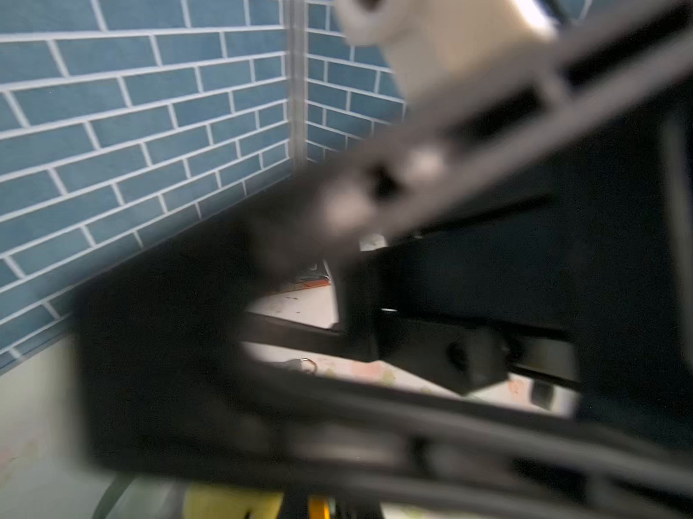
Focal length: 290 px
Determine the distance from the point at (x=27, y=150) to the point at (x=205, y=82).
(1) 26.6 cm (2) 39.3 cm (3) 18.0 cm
(1)
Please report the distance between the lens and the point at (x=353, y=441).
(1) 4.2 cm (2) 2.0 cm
(1)
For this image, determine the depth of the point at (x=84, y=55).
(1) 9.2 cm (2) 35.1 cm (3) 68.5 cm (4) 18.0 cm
(2)
